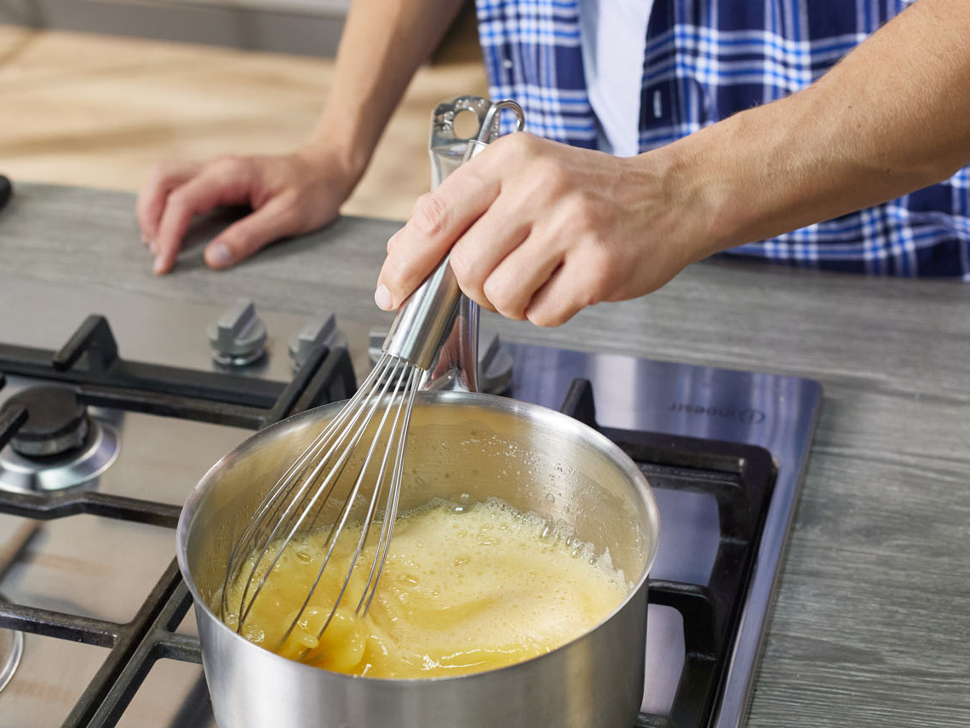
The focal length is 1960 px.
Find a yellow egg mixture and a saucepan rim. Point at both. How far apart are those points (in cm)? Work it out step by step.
Yellow egg mixture: at (433, 596), depth: about 73.7 cm
Saucepan rim: at (428, 398), depth: about 75.5 cm
Difference across the image: about 7.4 cm
Depth difference = 75.5 - 73.7 = 1.8 cm
Straight-line distance = sqrt(difference across the image^2 + depth difference^2) = sqrt(7.4^2 + 1.8^2) = 7.6 cm
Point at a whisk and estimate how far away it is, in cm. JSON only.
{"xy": [367, 426], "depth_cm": 77.5}
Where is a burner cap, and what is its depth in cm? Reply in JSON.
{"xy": [49, 421], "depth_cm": 86.9}
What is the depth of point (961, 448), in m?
0.88
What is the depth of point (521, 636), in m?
0.71
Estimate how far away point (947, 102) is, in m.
0.85
